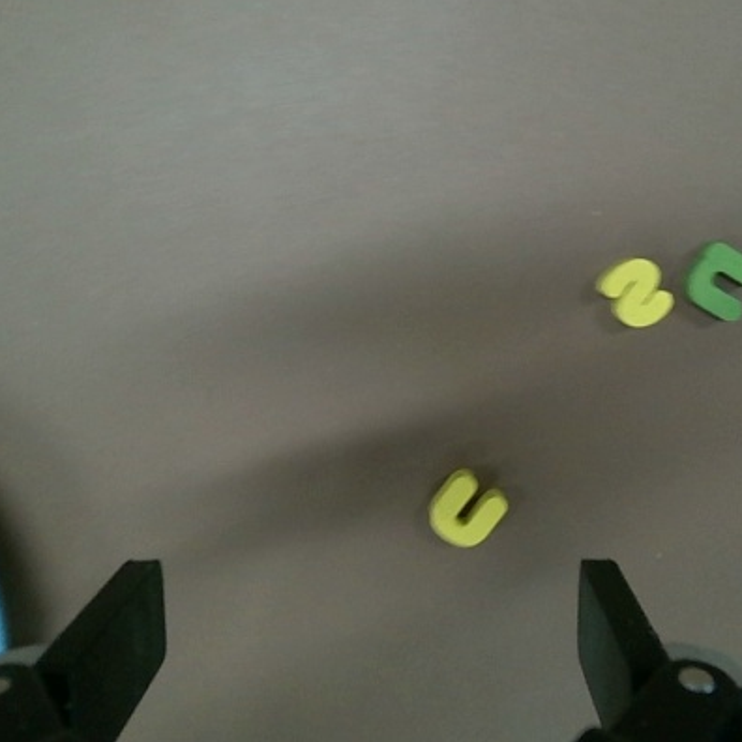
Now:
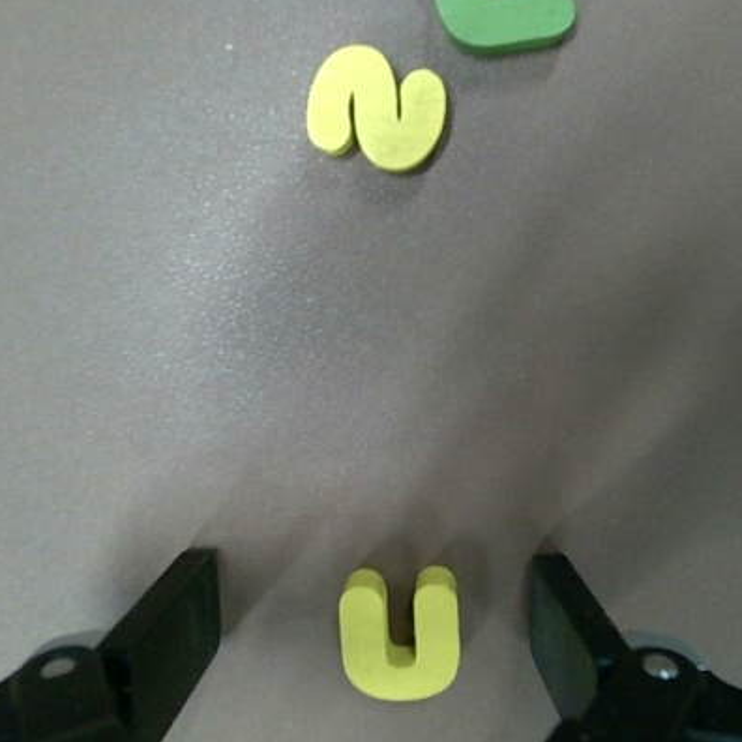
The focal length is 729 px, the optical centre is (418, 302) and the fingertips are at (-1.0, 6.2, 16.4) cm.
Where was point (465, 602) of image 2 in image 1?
[508, 513]
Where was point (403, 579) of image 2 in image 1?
[481, 486]
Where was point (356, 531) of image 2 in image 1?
[478, 451]
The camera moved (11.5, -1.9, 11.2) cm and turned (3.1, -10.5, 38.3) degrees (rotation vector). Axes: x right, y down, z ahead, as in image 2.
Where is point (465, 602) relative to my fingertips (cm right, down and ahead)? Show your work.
In image 1: (508, 513)
Lens distortion: small
Corrected for the turn = (508, 513) rotated by (-3.1, 10.5, -38.3) degrees = (776, 413)
Parallax in x = 776 - 465 = 311 px
Pixels from centre = 776 - 418 = 358 px
Depth = (focal length · move right - pixels from centre · move ahead) / parallax = (729 · 11.5 - 358 · 11.2) / 311 = (8383.5 - 4009.6) / 311 = 4373.9 / 311 = 14.1 cm
Right of the camera = (x - centre x) · depth / focal length = (465 - 418) · 14.1 / 729 = 0.9 cm
Down from the camera = (y - centre y) · depth / focal length = (602 - 302) · 14.1 / 729 = 5.8 cm
From the fingertips = (right, down, depth) - fingertips = (0.9, 5.8, 14.1) - (-1.0, 6.2, 16.4) = (1.9, -0.4, -2.3) cm
Between the fingers? yes
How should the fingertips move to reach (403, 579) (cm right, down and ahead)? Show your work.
In image 1: (481, 486)
Lens distortion: small
Corrected for the turn = (481, 486) rotated by (-3.1, 10.5, -38.3) degrees = (733, 407)
Parallax in x = 733 - 403 = 330 px
Pixels from centre = 733 - 418 = 315 px
Depth = (focal length · move right - pixels from centre · move ahead) / parallax = (729 · 11.5 - 315 · 11.2) / 330 = (8383.5 - 3528) / 330 = 4855.5 / 330 = 14.7 cm
Right of the camera = (x - centre x) · depth / focal length = (403 - 418) · 14.7 / 729 = -0.3 cm
Down from the camera = (y - centre y) · depth / focal length = (579 - 302) · 14.7 / 729 = 5.6 cm
From the fingertips = (right, down, depth) - fingertips = (-0.3, 5.6, 14.7) - (-1.0, 6.2, 16.4) = (0.7, -0.6, -1.7) cm
Between the fingers? yes
